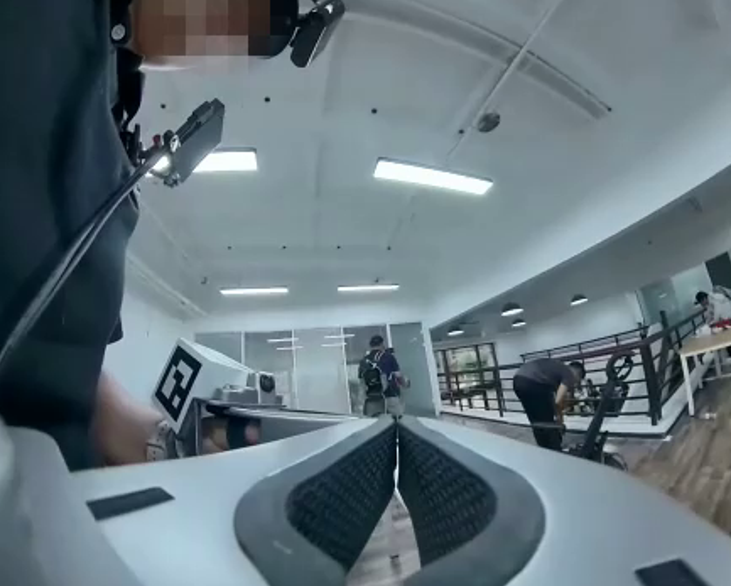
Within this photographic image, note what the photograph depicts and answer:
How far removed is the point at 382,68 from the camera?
1.826m

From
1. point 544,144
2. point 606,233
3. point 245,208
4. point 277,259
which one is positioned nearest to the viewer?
point 606,233

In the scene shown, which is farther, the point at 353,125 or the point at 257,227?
the point at 257,227

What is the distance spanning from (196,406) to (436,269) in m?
5.740

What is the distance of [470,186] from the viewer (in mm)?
2203

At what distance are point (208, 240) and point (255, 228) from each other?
98.5 centimetres

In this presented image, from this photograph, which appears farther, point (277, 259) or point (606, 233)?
point (277, 259)

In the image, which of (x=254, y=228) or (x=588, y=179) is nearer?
(x=588, y=179)

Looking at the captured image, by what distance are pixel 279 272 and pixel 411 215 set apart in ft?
9.918

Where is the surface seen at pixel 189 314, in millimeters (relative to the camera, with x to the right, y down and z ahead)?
(-3825, 479, 5062)

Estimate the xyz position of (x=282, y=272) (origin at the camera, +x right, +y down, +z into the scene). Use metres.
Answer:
(-1.775, -0.428, 5.382)

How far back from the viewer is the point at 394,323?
18.651 ft

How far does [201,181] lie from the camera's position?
2.905 m

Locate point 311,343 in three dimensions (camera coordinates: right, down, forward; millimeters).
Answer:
(-1152, 1071, 5345)

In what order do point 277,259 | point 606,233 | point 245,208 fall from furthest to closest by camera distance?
1. point 277,259
2. point 245,208
3. point 606,233

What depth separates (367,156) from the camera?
111.90 inches

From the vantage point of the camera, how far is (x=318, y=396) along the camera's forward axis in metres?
5.049

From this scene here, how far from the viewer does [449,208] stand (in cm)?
383.7

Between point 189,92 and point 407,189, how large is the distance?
2838 mm

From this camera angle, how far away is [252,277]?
525.7 cm

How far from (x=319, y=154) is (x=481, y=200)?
8.329 feet

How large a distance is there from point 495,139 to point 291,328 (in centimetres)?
495.2

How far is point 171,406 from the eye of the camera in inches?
7.22
